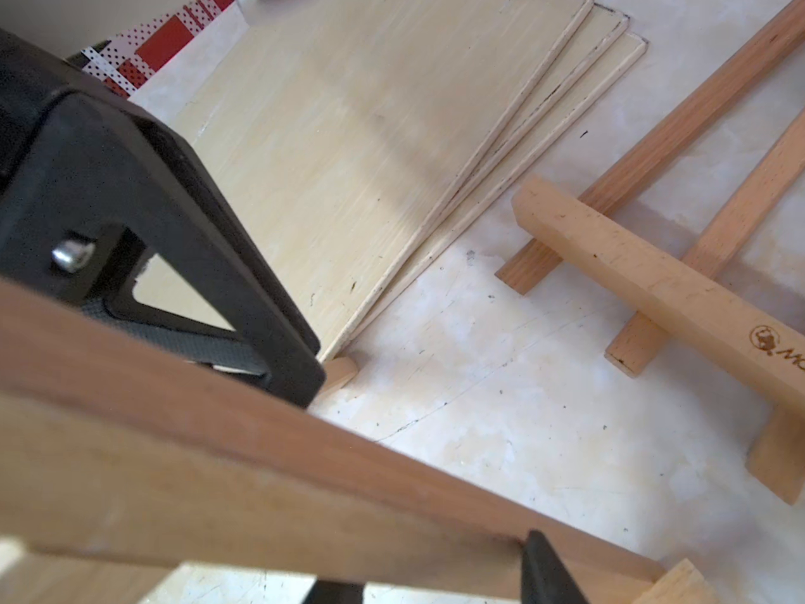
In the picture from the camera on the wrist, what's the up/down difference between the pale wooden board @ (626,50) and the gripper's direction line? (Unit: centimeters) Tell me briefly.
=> Roughly 11.1 cm up.
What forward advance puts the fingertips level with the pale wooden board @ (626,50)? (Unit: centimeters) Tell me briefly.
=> It's 28.9 cm.
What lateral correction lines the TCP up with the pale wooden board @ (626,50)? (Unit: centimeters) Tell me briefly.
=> My estimate is 13.7 cm to the right.
